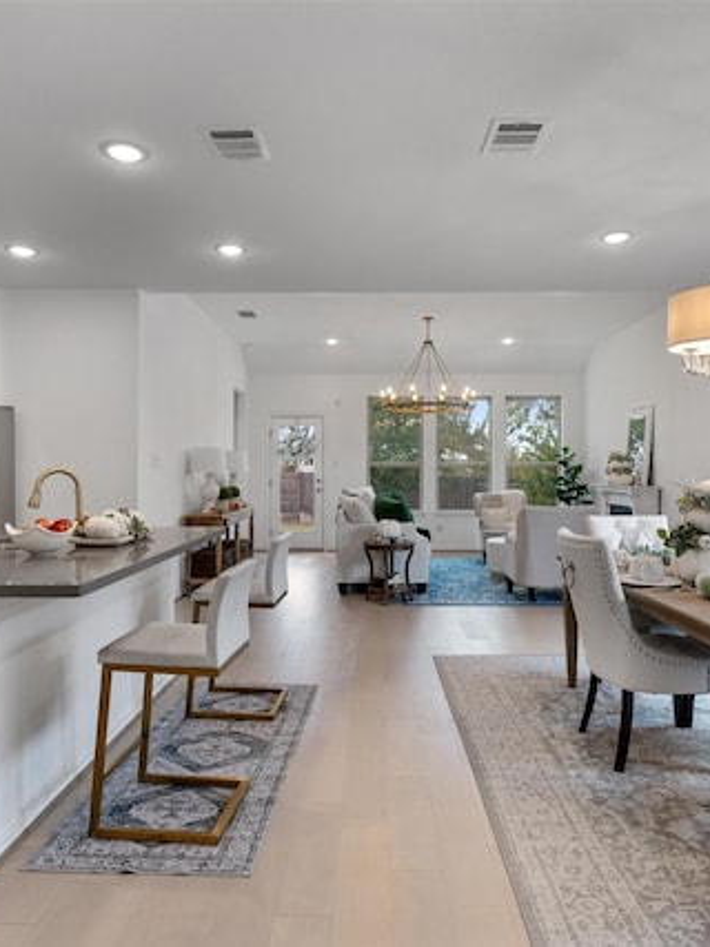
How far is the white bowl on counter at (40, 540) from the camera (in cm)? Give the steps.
Edges: (7, 538), (73, 543)
Actual size ≈ 27.1 cm
Size in the image = √((73 - 7)² + (543 - 538)²) = 66 px
Focal length ≈ 670 px
Depth = focal length × actual size / size in the image = 670 × 27.1 / 66 = 275.1 cm
